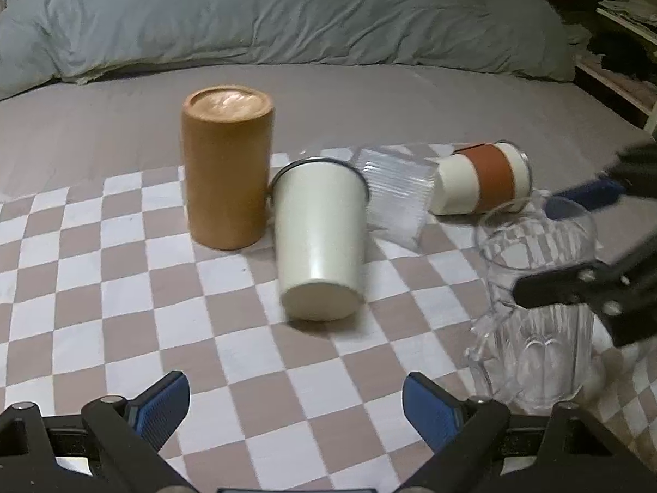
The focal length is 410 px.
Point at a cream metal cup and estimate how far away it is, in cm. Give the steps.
Pixel: (319, 194)
Opposite edges: (319, 157), (319, 320)
Size in the image = 320 - 157 = 163 px
Real size ≈ 12.2 cm
Distance = focal length * real size / size in the image = 410 * 12.2 / 163 = 30.7 cm
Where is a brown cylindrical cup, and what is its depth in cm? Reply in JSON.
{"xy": [225, 121], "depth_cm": 25.3}
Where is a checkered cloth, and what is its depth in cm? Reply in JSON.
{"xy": [65, 298], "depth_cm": 28.2}
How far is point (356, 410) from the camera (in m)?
0.251
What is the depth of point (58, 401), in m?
0.227
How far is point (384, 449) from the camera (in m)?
0.235
